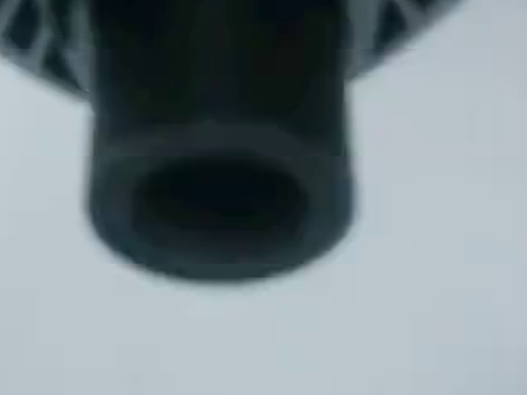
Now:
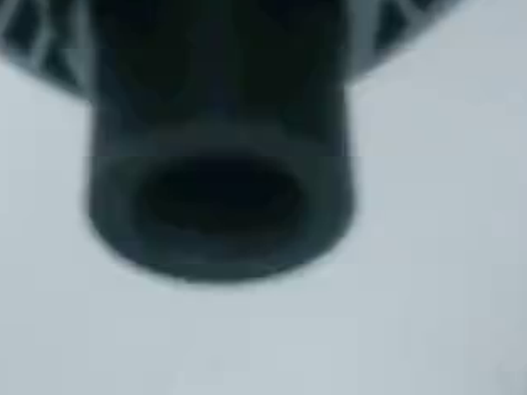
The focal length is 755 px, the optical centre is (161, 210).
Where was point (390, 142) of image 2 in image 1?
[420, 75]
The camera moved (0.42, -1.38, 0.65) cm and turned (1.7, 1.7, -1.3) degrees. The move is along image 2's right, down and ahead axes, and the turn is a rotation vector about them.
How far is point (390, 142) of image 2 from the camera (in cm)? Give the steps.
In image 1: (420, 75)
Lens distortion: small
With the camera's turn undone = (420, 75) rotated by (-1.7, -1.7, 1.3) degrees = (397, 105)
Parallax in y = 105 - 142 = -37 px
Pixels from centre = 105 - 210 = -105 px
Depth = (focal length * move down - pixels from centre * move ahead) / parallax = (755 * (-1.38) - (-105) * 0.65) / (-37) = (-1041.9 - (-68.25)) / (-37) = -973.65 / (-37) = 26.3 cm
